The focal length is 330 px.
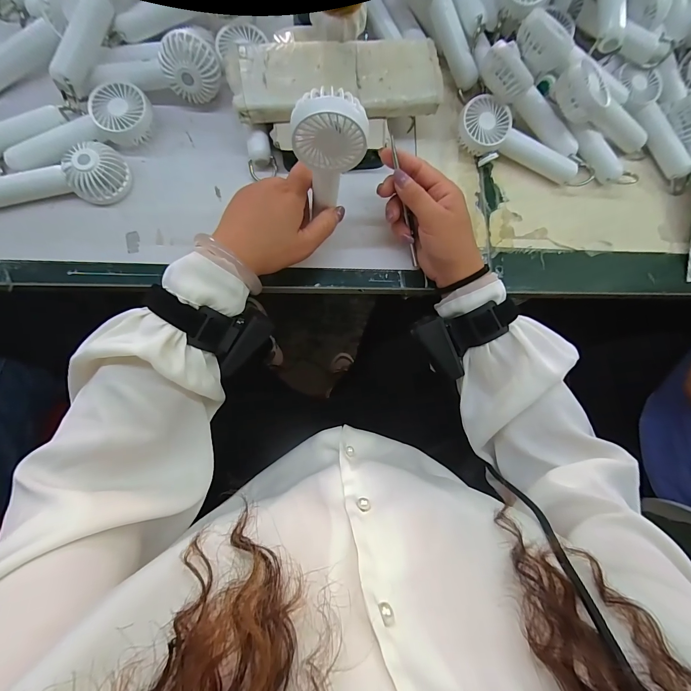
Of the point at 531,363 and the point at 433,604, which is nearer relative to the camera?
the point at 433,604

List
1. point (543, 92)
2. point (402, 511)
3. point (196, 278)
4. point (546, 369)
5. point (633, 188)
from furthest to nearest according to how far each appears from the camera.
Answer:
1. point (633, 188)
2. point (543, 92)
3. point (546, 369)
4. point (196, 278)
5. point (402, 511)

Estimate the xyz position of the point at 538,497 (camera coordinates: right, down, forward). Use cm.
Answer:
(16.1, 12.7, 27.7)

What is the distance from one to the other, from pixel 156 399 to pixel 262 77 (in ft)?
1.056

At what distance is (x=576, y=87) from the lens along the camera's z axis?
0.339 m

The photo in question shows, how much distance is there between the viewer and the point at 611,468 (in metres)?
0.287

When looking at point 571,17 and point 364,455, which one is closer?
point 364,455

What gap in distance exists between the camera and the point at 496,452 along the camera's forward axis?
354 mm

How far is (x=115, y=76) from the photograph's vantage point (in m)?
0.339

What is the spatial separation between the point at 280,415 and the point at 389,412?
0.587 feet

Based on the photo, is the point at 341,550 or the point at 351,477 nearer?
the point at 341,550

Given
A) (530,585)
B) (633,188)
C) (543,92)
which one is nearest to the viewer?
(530,585)

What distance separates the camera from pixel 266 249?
0.287m

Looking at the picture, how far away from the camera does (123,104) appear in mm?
338

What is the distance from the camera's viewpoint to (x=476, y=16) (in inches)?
14.18

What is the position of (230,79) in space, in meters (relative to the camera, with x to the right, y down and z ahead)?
(-0.113, -0.262, 0.326)

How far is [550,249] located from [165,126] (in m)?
0.457

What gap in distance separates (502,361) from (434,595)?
0.691ft

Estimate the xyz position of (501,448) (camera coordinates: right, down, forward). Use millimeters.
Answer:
(164, 109, 348)

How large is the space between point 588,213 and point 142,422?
0.521 metres

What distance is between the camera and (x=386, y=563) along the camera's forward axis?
20.3 cm

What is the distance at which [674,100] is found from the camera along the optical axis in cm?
40.2

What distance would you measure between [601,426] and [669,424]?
0.122m
